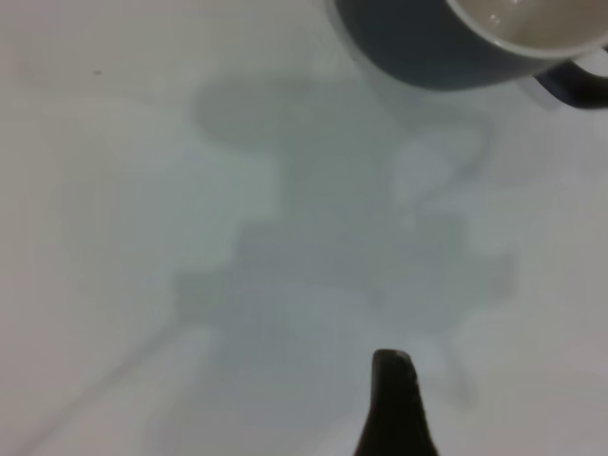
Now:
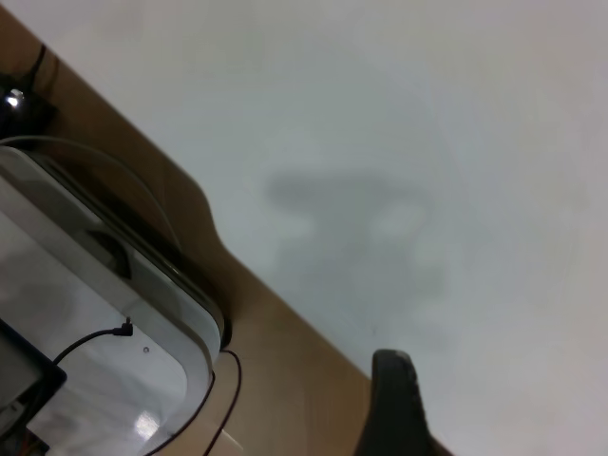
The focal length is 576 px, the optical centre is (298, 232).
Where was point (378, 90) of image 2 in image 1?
out of view
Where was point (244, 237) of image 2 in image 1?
out of view
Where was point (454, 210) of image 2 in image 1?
[118, 256]
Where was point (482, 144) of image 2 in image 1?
[186, 139]
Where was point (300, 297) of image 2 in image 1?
out of view
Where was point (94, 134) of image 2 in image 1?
out of view
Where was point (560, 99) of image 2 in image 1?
[345, 80]
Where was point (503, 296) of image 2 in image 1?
[194, 420]
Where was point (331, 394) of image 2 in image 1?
out of view
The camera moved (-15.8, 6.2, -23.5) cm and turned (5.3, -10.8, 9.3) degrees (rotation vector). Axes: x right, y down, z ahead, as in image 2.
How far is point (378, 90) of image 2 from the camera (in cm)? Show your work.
In image 1: out of view, so can't triangulate
Depth ≈ 48.0 cm
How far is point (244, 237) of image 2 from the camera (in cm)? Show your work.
In image 1: out of view, so can't triangulate
Depth ≈ 49.5 cm
